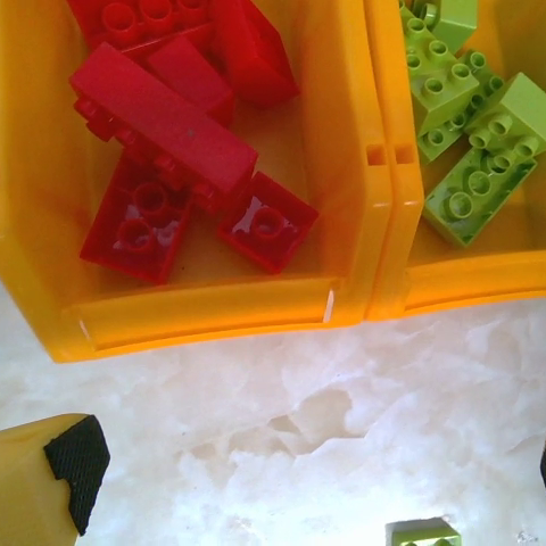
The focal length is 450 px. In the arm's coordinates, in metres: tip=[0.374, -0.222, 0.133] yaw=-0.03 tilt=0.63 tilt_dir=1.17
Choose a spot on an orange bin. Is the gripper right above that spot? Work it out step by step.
Orange bin: pixel (497, 279)
Where the gripper would land: (255, 382)
Gap right in the image ≈ 0.099 m
Gap up in the image ≈ 0.047 m
Image right, in the arm's axes = (cos(yaw), sin(yaw)) = (cos(-0.03), sin(-0.03)) = (1.000, -0.030)
Image up, in the arm's axes = (-sin(yaw), cos(yaw)) = (0.030, 1.000)
Move = gap right × image right + gap up × image up = 0.099 × (1.000, -0.030) + 0.047 × (0.030, 1.000) = (0.100, 0.044) m
New position = tip + move = (0.374, -0.222) + (0.100, 0.044) = (0.474, -0.178) m
Length of the move = √(0.100² + 0.044²) = 0.109 m
Lined up (within 0.02 m)? 0.109 ≥ 0.02, so no
